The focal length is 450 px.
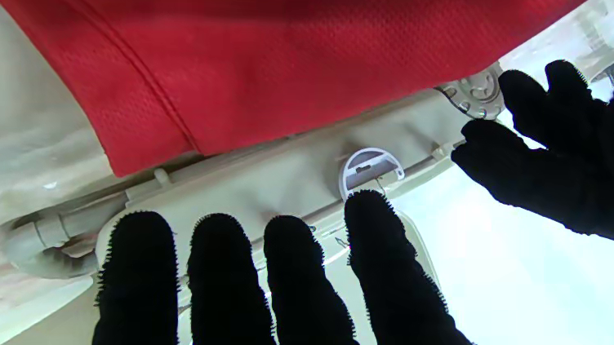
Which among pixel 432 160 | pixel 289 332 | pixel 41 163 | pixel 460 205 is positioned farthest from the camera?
pixel 460 205

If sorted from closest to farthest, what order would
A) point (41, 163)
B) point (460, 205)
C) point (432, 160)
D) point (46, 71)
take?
point (46, 71), point (41, 163), point (432, 160), point (460, 205)

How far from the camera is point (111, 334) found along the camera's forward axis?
9.6 cm

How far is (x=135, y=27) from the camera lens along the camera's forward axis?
0.374 ft

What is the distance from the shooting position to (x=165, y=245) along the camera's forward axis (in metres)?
0.108

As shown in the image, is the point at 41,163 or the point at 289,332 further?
the point at 41,163

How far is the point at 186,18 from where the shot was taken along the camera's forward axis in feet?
0.383

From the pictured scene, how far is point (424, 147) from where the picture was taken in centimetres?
28.0

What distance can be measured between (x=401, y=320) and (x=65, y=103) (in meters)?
0.129

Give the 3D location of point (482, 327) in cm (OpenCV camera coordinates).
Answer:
(24.1, 21.4, 59.1)

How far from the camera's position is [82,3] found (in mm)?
105

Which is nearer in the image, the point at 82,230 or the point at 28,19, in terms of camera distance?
the point at 28,19

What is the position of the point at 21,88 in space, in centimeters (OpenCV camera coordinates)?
(-8.4, -2.5, 13.8)

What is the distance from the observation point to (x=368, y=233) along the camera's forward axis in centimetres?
11.2

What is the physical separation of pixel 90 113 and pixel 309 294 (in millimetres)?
78

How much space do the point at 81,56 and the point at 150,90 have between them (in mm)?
19

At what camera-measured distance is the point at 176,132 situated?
5.67 inches

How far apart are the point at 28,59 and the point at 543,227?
72.5cm

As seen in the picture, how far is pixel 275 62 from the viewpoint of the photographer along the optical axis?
13.9cm

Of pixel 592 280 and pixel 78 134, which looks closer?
pixel 78 134

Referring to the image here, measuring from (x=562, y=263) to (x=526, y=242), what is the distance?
0.074 m

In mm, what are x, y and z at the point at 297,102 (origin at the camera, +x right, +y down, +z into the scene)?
(-3, -24, 154)
